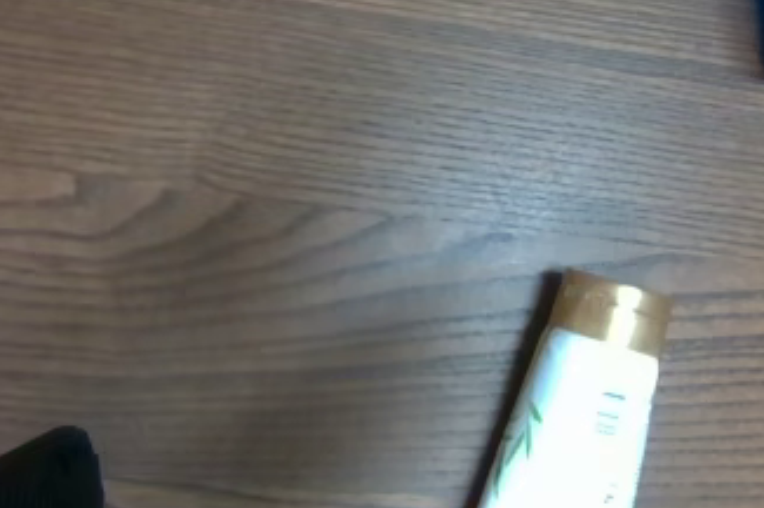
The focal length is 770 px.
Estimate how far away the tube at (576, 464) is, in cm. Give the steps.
Actual span: about 5.8 cm
Edges: (501, 442), (636, 483)
Span in pixels = sqrt((636 - 501)^2 + (483 - 442)^2) = 141 px
Depth = focal length * actual span / span in pixels = 770 * 5.8 / 141 = 31.7 cm
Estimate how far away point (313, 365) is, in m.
0.33
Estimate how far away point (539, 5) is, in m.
0.36
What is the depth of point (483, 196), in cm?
34.8
